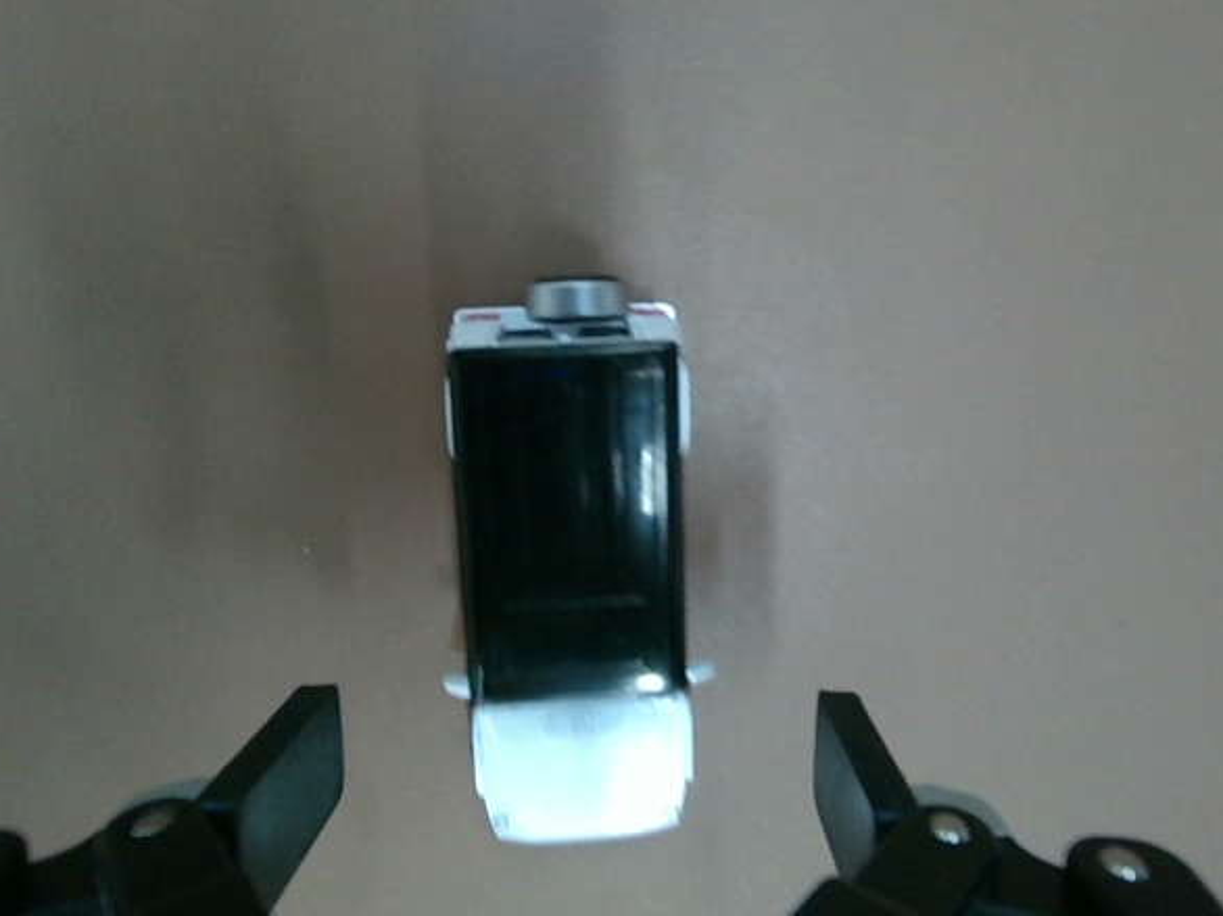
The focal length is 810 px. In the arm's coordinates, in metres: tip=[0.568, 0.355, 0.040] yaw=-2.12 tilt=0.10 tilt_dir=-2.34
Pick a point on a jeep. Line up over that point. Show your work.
Jeep: pixel (577, 583)
Where the gripper would land: (586, 711)
Gap right in the picture ≈ -0.001 m
Gap up in the picture ≈ 0.029 m
Picture right, in the arm's axes = (cos(yaw), sin(yaw)) = (cos(-2.12), sin(-2.12)) = (-0.522, -0.853)
Picture up, in the arm's axes = (-sin(yaw), cos(yaw)) = (0.853, -0.522)
Move = gap right × picture right + gap up × picture up = -0.001 × (-0.522, -0.853) + 0.029 × (0.853, -0.522) = (0.025, -0.014) m
Goal = tip + move = (0.568, 0.355) + (0.025, -0.014) = (0.593, 0.341) m
Distance to move = √(0.025² + (-0.014)²) = 0.029 m
Already lined up (within 0.02 m)? 0.029 ≥ 0.02, so no
